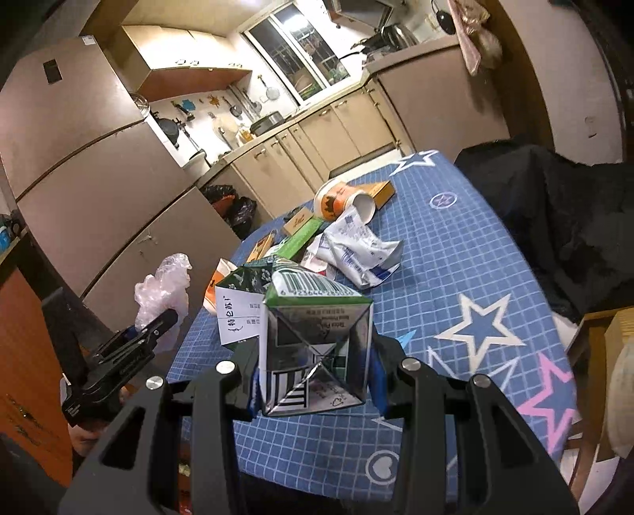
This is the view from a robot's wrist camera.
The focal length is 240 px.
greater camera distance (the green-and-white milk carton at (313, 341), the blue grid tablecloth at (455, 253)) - The blue grid tablecloth.
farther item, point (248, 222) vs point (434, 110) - Point (248, 222).
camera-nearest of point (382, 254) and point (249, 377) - Point (249, 377).
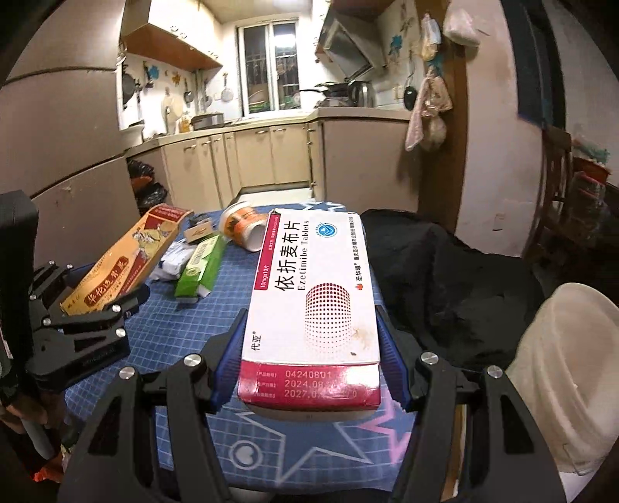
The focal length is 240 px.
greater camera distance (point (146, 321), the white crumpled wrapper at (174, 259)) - The white crumpled wrapper at (174, 259).
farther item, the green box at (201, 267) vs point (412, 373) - The green box at (201, 267).
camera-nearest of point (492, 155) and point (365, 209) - Point (492, 155).
